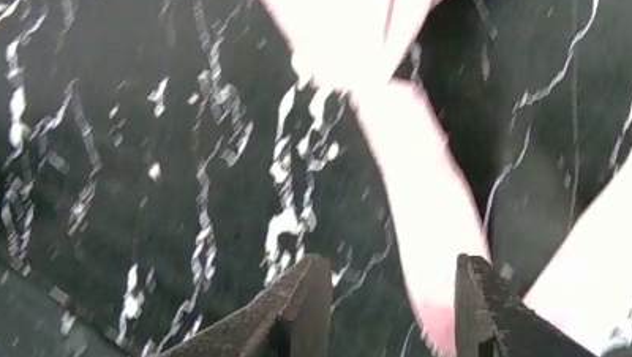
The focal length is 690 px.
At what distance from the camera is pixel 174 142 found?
0.31 m

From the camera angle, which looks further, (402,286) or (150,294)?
(150,294)

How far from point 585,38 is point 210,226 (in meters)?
0.18

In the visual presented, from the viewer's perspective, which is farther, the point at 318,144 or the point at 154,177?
the point at 154,177

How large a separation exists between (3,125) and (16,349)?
0.13 meters

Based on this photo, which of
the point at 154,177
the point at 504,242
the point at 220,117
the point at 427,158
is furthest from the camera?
the point at 154,177

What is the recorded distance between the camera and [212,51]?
289 mm

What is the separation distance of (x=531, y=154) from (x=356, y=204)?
73mm

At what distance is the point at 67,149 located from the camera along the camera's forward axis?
0.36 m

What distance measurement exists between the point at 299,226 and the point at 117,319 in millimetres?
131

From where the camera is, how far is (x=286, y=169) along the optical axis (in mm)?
278

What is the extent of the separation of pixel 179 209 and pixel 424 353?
0.13 metres

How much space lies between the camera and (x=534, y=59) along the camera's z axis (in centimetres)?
21.1

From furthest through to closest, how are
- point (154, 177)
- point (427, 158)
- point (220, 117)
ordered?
point (154, 177), point (220, 117), point (427, 158)

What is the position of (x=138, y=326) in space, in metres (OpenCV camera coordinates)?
(-0.085, 0.072, 0.350)

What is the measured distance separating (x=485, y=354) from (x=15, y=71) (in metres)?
0.34

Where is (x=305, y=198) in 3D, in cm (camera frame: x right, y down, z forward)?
(-0.3, 0.8, 27.5)

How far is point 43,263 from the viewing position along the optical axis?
385mm

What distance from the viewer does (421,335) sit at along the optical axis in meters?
0.26

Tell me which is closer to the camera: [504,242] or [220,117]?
[504,242]

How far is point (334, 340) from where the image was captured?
0.920 feet

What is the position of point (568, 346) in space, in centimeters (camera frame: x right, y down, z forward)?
(3.4, 2.3, 8.8)

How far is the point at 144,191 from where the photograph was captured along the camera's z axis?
12.97 inches
